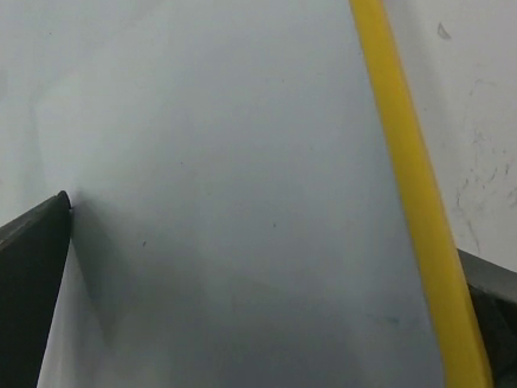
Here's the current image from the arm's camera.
For the fingers to line up with the whiteboard at <191, 96>, the hand should shift 0.4 cm left.
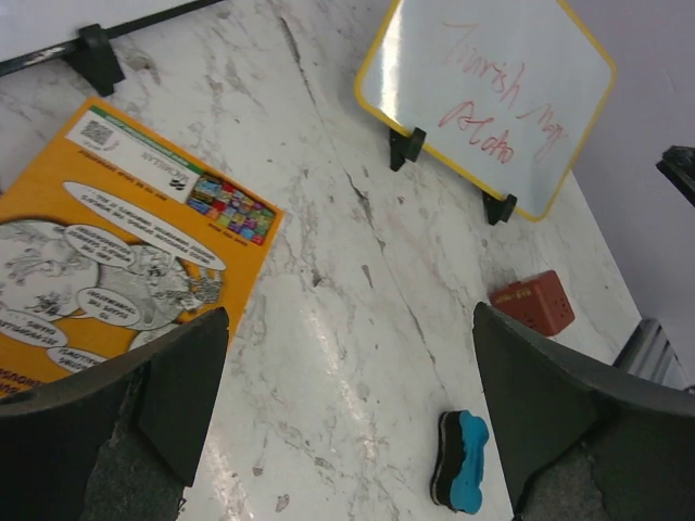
For the fingers to line up with the orange booklet at <121, 250>, the hand should shift 12.1 cm left.
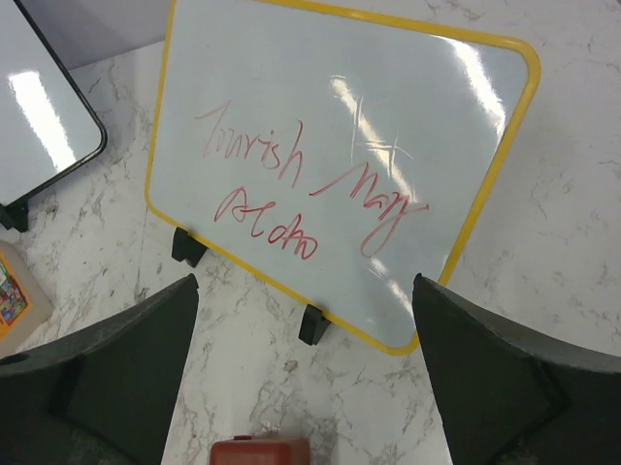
For the fingers to line up with the whiteboard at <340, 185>, the hand should shift 2.5 cm right.
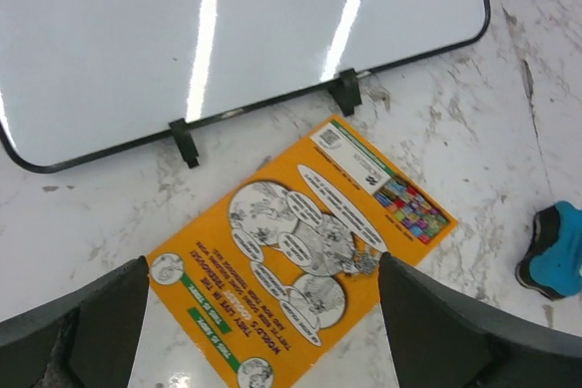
For the fingers to line up with the orange card, the hand should shift 2.6 cm right.
